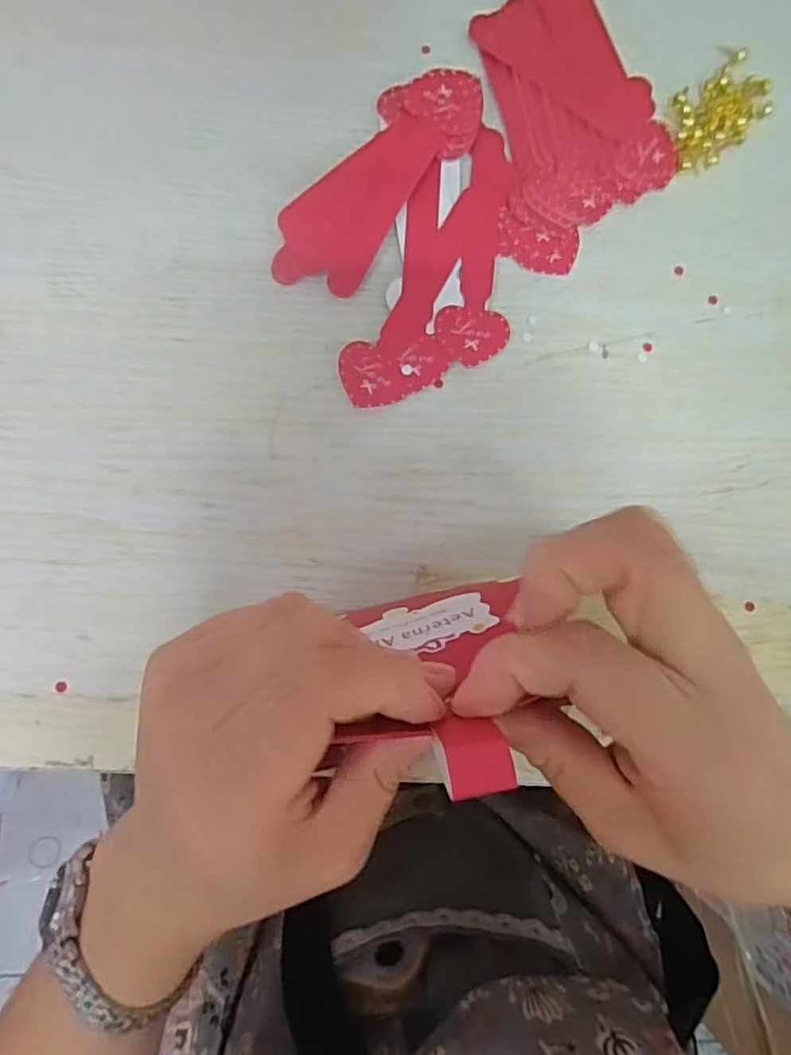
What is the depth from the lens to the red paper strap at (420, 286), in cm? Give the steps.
Edges: (496, 132), (372, 408)
Actual span across the line of sight ~ 14.5 cm
Span in the image = sqrt((496 - 372)**2 + (408 - 132)**2) = 303 px
Focal length ~ 630 px
Distance = focal length * actual span / span in the image = 630 * 14.5 / 303 = 30.1 cm
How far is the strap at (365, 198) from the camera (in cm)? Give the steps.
Edges: (464, 71), (291, 284)
Actual span across the line of sight ~ 13.4 cm
Span in the image = sqrt((464 - 291)**2 + (284 - 71)**2) = 274 px
Distance = focal length * actual span / span in the image = 630 * 13.4 / 274 = 30.8 cm
